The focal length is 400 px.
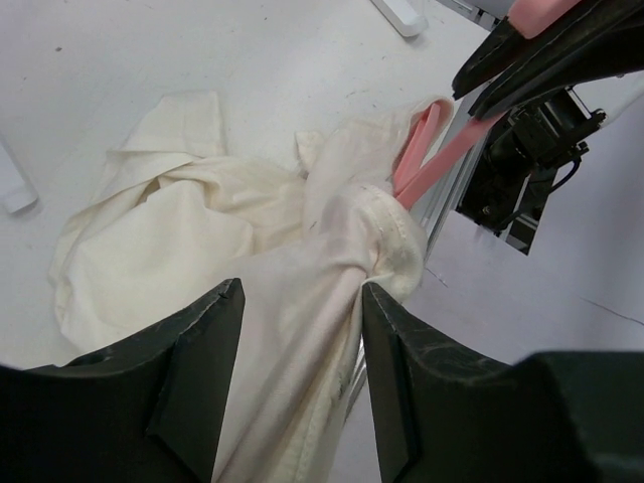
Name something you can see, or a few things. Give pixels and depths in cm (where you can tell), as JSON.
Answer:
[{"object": "hanger", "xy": [433, 161]}, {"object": "t-shirt", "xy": [201, 232], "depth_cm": 45.3}]

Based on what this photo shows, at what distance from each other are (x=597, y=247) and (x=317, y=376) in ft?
1.86

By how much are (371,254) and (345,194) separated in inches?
1.05

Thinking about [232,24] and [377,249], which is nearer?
[377,249]

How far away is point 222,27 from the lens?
53.4cm

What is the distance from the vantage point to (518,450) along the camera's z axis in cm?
3.9

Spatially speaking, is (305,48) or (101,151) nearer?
(101,151)

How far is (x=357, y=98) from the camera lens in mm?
541

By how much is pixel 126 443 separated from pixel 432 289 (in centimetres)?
45.6

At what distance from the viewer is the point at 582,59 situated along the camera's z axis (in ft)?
0.38

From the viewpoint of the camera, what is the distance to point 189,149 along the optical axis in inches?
18.05

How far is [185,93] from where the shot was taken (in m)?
0.49

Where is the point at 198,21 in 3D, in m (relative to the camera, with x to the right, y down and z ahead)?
(-0.157, -0.303, 0.530)

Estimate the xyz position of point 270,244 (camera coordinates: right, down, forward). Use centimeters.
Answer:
(-5.2, -0.2, 46.6)

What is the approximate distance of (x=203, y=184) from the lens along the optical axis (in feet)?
1.50

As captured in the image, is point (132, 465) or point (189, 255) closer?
point (132, 465)

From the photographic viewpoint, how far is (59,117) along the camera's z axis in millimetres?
464

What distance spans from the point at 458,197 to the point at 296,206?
0.22m
